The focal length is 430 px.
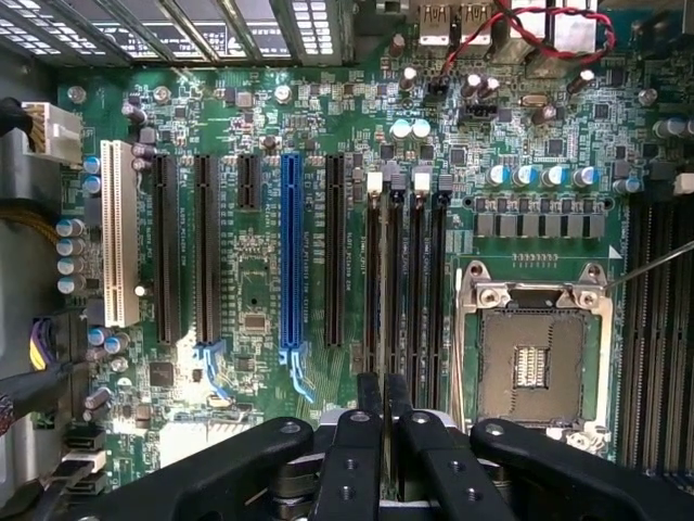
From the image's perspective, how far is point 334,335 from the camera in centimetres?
19.9

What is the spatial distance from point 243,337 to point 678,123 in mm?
224

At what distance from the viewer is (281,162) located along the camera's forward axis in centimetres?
19.5

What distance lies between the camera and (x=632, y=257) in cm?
19.8

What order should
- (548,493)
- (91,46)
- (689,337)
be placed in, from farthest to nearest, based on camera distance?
(689,337) → (91,46) → (548,493)

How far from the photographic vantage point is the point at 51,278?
0.204m

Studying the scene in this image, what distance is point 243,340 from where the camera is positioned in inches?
8.25

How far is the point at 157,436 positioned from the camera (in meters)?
0.213

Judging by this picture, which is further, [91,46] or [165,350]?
[165,350]

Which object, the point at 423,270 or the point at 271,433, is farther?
the point at 423,270

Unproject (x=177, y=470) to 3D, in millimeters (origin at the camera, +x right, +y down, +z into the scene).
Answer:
(-33, 41, 84)

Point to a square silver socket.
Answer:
(531, 352)

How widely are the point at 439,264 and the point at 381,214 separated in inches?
1.43

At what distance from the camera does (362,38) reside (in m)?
0.198

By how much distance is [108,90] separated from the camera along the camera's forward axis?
20.1 centimetres

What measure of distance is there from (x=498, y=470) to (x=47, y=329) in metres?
0.185

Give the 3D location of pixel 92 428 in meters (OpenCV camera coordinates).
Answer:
(-0.127, 0.082, 0.212)

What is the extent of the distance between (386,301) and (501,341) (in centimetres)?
5.9
